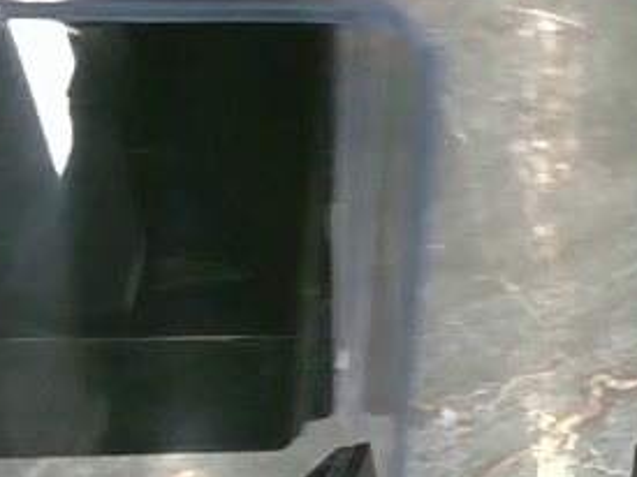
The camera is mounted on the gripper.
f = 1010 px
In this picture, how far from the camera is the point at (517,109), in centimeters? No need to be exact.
18 centimeters.
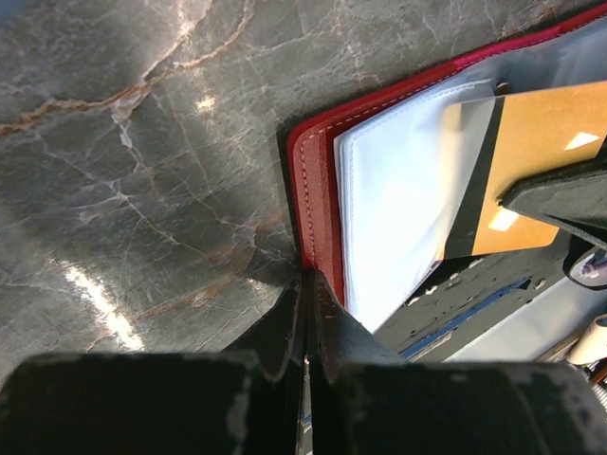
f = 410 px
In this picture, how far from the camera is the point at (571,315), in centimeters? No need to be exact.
49 centimeters.
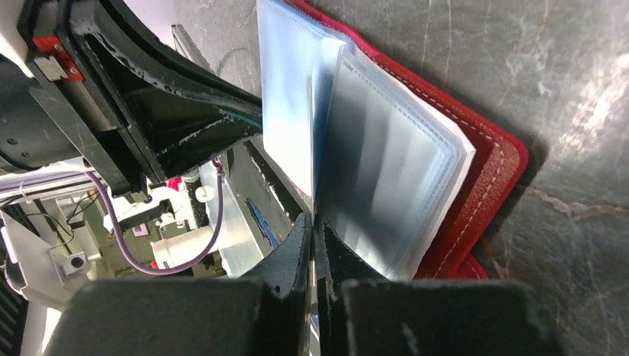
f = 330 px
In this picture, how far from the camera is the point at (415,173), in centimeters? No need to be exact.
10 centimeters.
